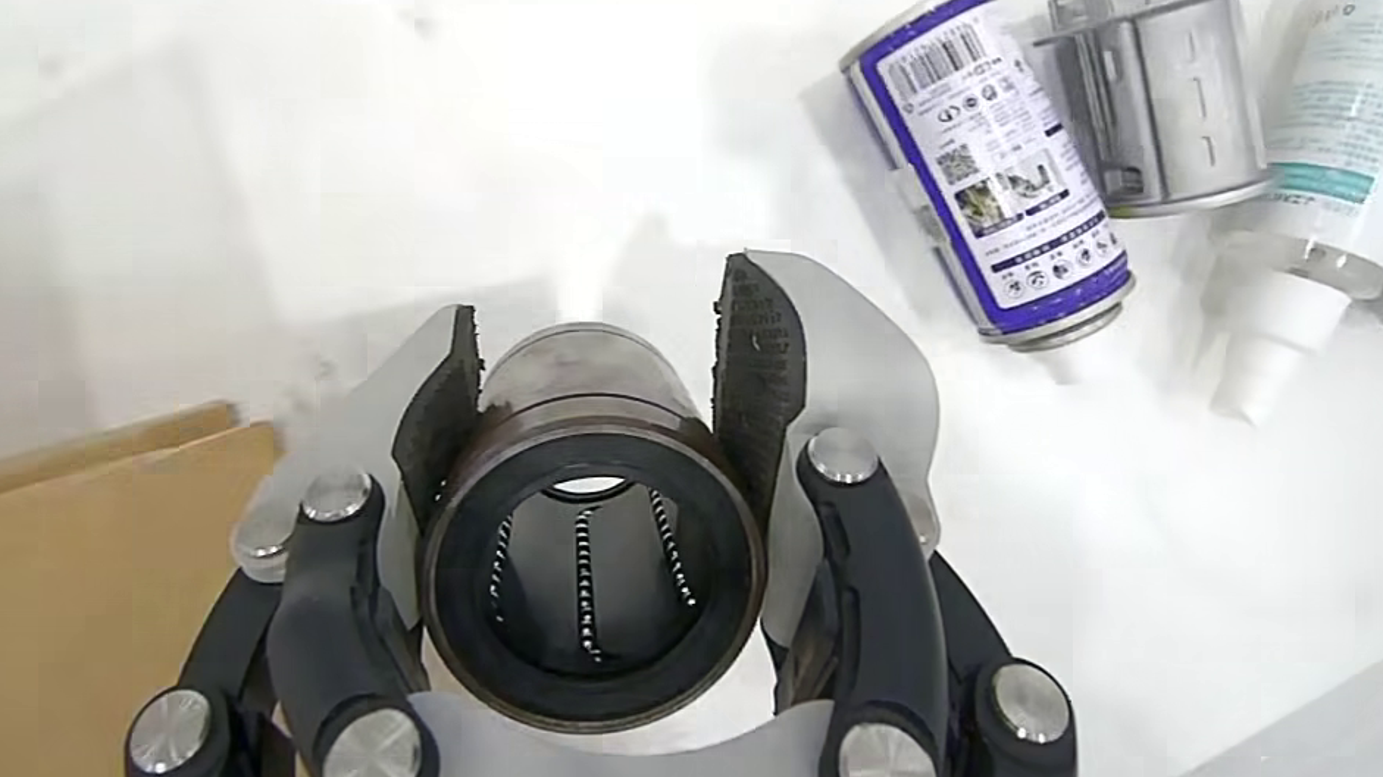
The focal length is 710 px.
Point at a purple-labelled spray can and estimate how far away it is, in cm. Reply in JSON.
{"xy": [988, 166], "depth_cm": 17.9}
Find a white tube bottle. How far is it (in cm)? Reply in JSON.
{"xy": [1352, 105], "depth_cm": 17.2}
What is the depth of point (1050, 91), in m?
0.20
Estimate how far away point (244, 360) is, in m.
0.27
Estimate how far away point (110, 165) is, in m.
0.27
